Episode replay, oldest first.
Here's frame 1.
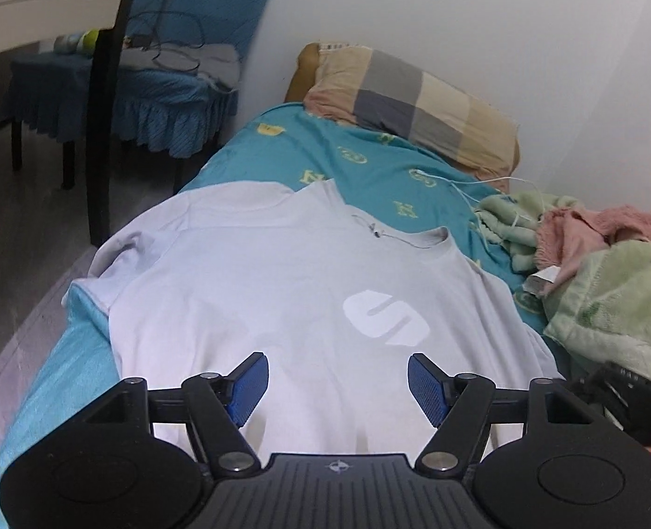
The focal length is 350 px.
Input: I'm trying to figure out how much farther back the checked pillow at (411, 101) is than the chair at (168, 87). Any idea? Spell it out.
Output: fourteen centimetres
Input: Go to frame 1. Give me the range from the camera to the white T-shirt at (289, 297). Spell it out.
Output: thirty-three centimetres
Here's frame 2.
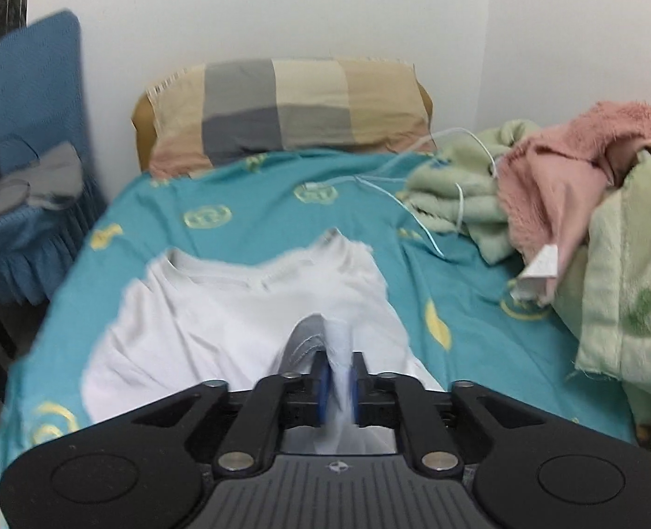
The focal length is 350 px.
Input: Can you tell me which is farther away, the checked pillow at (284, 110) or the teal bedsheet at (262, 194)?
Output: the checked pillow
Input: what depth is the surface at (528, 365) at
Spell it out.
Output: thirty centimetres
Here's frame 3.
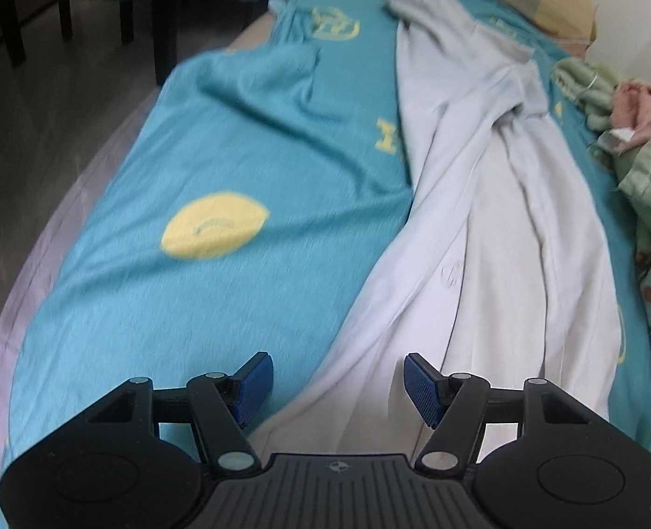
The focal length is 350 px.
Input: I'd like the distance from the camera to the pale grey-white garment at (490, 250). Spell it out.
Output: twenty-three centimetres
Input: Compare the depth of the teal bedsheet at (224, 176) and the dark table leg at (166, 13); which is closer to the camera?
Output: the teal bedsheet
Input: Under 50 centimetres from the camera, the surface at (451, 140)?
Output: yes
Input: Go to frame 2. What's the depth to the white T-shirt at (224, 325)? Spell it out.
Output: twenty-nine centimetres
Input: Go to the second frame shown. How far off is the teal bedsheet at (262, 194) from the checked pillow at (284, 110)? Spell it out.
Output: twenty-seven centimetres
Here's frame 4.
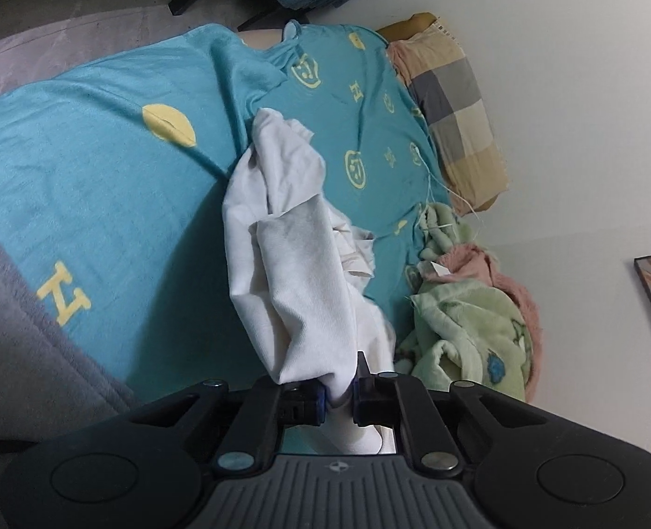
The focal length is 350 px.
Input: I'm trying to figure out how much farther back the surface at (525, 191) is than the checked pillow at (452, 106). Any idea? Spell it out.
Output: thirty-two centimetres
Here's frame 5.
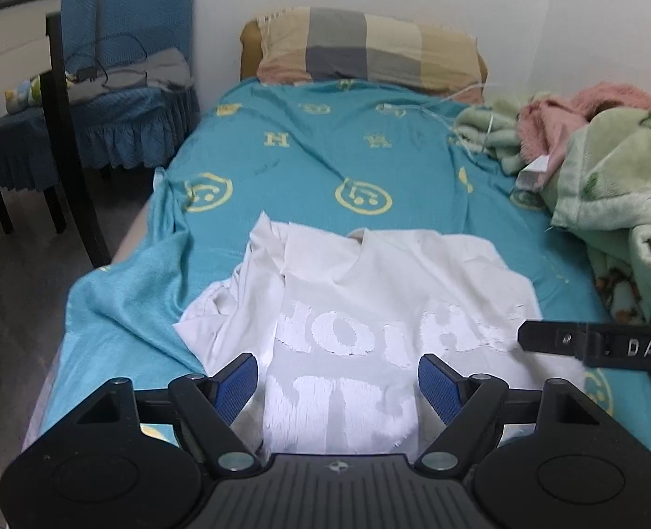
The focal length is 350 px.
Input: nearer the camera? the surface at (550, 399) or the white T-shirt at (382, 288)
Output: the surface at (550, 399)
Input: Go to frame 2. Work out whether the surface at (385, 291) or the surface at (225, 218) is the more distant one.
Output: the surface at (225, 218)
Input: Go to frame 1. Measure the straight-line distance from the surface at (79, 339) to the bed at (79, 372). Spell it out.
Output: four centimetres
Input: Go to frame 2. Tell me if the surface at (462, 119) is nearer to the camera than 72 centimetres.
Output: no
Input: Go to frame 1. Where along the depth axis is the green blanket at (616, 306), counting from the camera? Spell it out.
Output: thirty-six centimetres
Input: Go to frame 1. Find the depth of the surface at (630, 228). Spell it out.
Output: forty-seven centimetres
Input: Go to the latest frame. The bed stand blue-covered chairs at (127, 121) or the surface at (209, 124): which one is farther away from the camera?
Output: the bed stand blue-covered chairs at (127, 121)
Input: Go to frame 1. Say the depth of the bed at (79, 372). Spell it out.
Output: twenty-two centimetres
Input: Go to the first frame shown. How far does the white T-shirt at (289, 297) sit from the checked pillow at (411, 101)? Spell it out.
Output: eighty-two centimetres
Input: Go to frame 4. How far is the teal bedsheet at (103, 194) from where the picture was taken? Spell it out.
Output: twenty-three centimetres
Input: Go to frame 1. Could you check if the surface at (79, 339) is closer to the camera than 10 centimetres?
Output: no
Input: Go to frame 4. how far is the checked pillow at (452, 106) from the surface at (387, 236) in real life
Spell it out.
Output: sixty-eight centimetres
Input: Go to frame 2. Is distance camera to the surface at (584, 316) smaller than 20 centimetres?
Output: no
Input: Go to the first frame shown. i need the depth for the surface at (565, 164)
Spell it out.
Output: one hundred seventeen centimetres
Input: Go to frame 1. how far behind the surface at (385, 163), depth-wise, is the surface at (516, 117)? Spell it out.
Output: thirty-six centimetres
